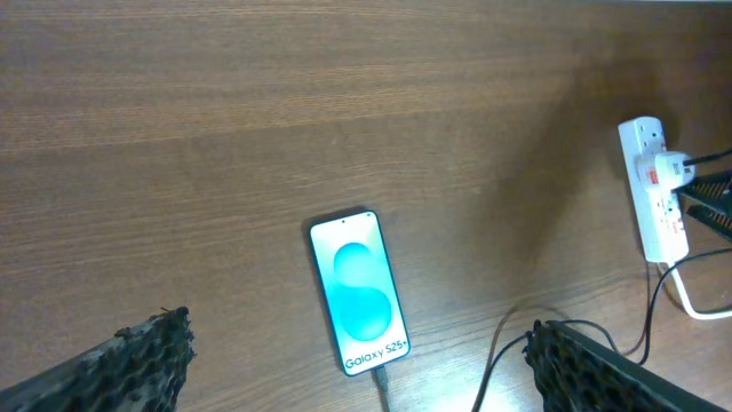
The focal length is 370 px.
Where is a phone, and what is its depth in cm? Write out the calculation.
Location: (349, 250)
Endpoints: (340, 217), (378, 365)
Span in the image = sqrt((378 - 340)^2 + (365 - 217)^2) = 153 px
Actual span ≈ 15.9 cm
Depth = focal length * actual span / span in the image = 370 * 15.9 / 153 = 38.5 cm
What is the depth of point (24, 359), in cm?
29.8
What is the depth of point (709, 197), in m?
0.48
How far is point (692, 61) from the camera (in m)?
0.62
